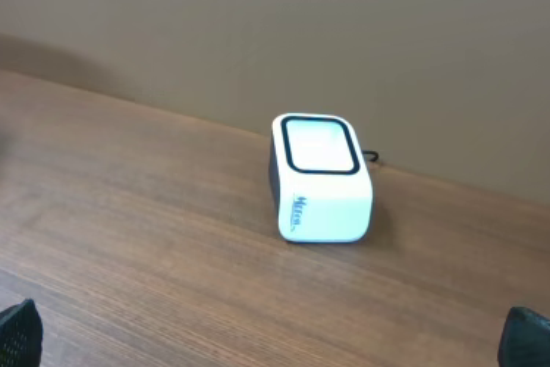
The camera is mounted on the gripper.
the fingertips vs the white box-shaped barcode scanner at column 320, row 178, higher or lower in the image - lower
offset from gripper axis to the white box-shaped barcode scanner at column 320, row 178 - right 4 centimeters; down 13 centimeters
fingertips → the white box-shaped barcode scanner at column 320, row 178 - 36 centimeters
